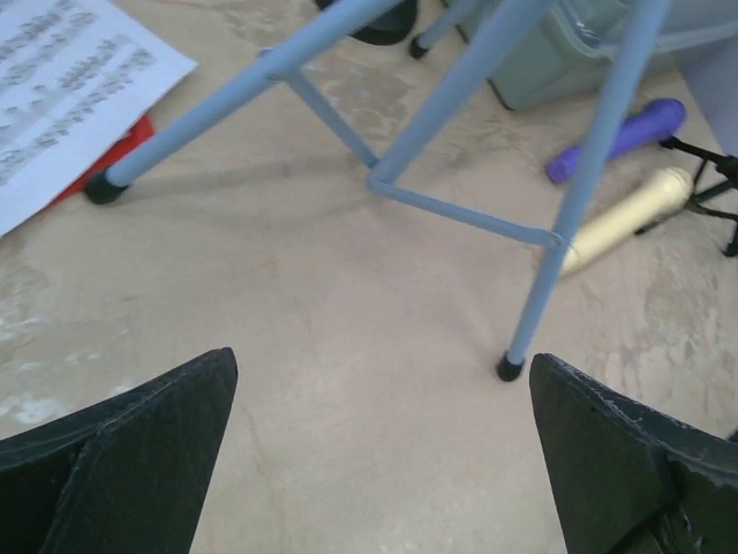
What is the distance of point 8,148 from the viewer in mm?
308

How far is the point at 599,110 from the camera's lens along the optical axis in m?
0.221

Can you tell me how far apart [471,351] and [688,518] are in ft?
1.099

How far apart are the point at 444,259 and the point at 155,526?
0.335 meters

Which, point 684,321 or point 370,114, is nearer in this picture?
point 370,114

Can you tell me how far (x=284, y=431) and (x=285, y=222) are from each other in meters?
0.146

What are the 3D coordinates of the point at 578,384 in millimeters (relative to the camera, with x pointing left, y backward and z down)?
(-47, -107, 24)

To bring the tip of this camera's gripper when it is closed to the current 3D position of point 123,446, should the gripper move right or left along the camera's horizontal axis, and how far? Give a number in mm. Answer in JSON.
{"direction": "left", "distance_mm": 48}

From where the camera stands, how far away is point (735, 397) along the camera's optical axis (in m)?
0.507

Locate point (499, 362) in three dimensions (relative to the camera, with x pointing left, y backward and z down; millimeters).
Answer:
(-105, -391, 69)

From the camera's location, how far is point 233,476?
302mm

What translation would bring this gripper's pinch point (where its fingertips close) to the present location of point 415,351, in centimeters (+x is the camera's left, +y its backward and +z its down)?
(-3.2, -22.7, 3.1)

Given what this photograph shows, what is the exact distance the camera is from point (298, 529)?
30.6cm

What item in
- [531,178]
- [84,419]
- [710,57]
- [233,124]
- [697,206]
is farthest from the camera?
[710,57]

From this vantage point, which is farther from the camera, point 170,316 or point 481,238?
point 481,238

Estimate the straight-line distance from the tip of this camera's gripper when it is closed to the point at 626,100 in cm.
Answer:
16.6

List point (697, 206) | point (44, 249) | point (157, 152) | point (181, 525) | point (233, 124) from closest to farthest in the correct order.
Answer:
point (181, 525), point (157, 152), point (44, 249), point (233, 124), point (697, 206)

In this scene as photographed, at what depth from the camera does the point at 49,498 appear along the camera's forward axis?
7.3 centimetres

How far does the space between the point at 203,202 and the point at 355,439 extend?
191mm

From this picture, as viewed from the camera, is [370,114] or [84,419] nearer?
[84,419]

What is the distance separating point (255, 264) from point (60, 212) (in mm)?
118

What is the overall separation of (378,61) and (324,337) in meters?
0.264

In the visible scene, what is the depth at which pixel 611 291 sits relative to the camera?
481mm

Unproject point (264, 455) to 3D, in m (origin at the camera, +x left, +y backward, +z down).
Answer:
(0.064, -0.313, 0.110)

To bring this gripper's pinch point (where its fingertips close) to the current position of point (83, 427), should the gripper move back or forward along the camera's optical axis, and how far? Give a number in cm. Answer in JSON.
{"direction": "back", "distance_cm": 5.8}

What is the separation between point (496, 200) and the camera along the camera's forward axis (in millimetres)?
458

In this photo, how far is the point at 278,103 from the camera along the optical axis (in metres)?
0.398
